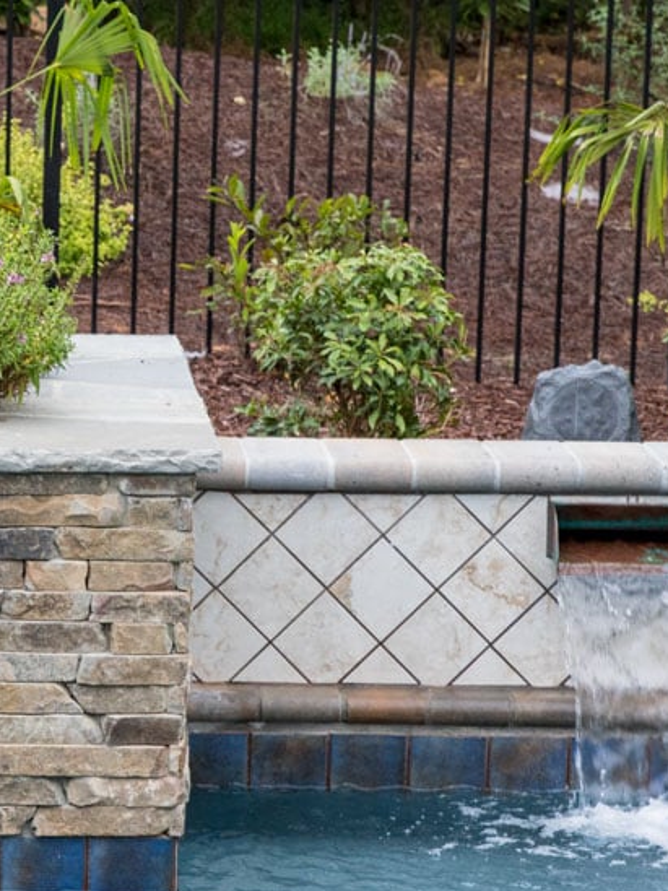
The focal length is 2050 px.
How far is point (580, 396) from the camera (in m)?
5.859
